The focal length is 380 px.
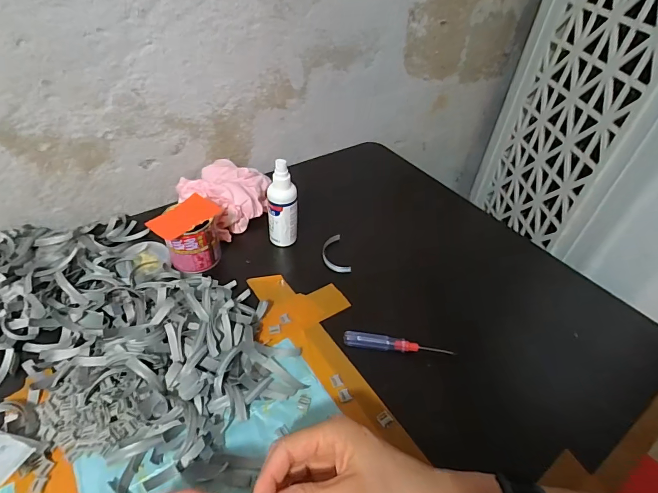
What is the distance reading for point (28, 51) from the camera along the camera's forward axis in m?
0.392

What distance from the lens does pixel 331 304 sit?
1.557ft

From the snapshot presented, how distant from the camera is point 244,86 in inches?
22.05

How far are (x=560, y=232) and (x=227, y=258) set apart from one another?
0.595 metres

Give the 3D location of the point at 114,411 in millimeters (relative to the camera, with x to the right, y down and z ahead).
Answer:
(-200, 154, 349)

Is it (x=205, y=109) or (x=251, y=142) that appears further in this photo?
(x=251, y=142)

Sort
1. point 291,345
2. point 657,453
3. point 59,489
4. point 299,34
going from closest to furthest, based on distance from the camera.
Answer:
point 59,489, point 291,345, point 299,34, point 657,453

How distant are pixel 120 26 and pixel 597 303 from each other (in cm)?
71.1

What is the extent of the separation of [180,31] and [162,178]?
206 millimetres

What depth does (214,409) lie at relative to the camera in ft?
1.195

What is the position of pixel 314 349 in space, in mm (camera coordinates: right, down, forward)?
(-17, 114, 422)

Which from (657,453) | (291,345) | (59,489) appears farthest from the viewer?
(657,453)

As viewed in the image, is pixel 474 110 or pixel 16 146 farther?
pixel 474 110

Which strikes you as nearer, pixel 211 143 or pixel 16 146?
pixel 16 146

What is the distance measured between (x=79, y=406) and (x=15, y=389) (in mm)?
91

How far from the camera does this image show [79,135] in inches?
18.32

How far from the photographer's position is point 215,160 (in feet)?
1.963

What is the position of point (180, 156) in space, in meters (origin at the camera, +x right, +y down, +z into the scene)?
(-0.225, -0.136, 0.561)

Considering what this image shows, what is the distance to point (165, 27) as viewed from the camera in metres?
0.453

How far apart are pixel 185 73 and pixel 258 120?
137 mm

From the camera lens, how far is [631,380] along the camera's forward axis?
0.549 m

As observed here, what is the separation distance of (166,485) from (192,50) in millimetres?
492

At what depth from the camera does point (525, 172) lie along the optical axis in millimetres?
795
